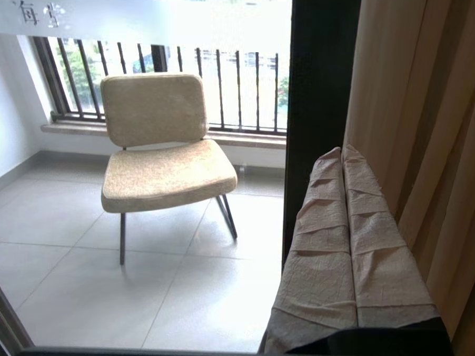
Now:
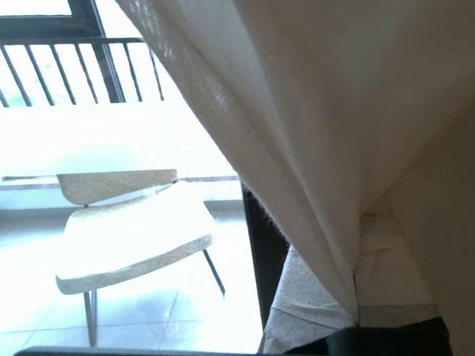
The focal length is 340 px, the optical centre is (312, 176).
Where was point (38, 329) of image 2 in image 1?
[76, 247]
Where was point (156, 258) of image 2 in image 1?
[184, 193]
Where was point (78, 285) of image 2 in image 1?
[119, 205]
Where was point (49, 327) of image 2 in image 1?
[85, 246]
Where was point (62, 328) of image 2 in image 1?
[97, 248]
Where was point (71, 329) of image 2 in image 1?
[104, 250]
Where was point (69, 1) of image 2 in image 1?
out of view
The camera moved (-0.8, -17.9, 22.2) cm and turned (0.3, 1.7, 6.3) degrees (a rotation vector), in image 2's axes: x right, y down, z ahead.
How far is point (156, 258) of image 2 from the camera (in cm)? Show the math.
Same point in image 1: (184, 193)
Lens distortion: small
With the camera's turn undone = (184, 193) rotated by (-0.3, -1.7, -6.3) degrees = (175, 210)
Disparity in y = 210 - 258 = -48 px
Pixels from centre = 210 - 176 = 34 px
Depth = (focal length * move down - pixels from centre * move ahead) / disparity = (340 * (-17.9) - 34 * 22.2) / (-48) = (-6086 - 754.8) / (-48) = -6840.8 / (-48) = 142.5 cm
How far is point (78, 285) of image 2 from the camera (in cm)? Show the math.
Same point in image 1: (119, 205)
Lens distortion: small
With the camera's turn undone = (119, 205) rotated by (-0.3, -1.7, -6.3) degrees = (110, 229)
Disparity in y = 229 - 285 = -56 px
Pixels from centre = 229 - 176 = 53 px
Depth = (focal length * move down - pixels from centre * move ahead) / disparity = (340 * (-17.9) - 53 * 22.2) / (-56) = (-6086 - 1176.6) / (-56) = -7262.6 / (-56) = 129.7 cm
